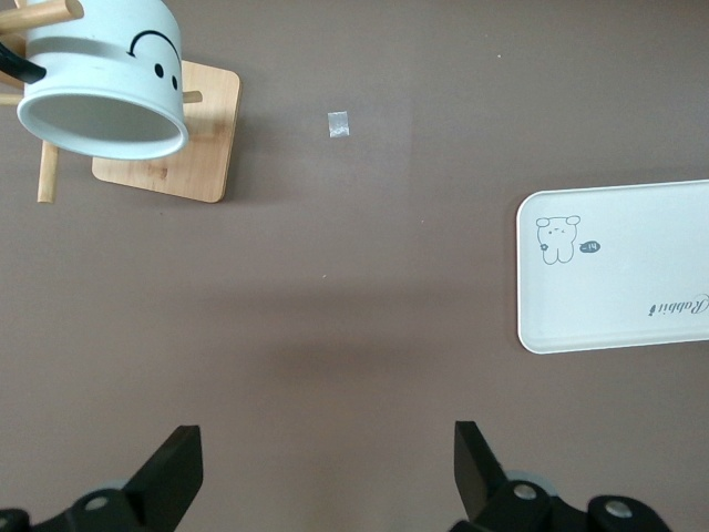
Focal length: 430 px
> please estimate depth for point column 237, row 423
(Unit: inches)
Somewhere near 23.2 in.
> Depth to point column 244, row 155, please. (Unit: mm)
537 mm from the camera.
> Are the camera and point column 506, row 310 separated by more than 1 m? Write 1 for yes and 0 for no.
0
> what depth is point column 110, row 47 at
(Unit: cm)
24.5 cm, roughly.
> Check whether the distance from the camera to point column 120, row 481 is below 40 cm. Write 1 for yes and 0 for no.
0
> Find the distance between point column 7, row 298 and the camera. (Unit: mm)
553 mm, roughly.
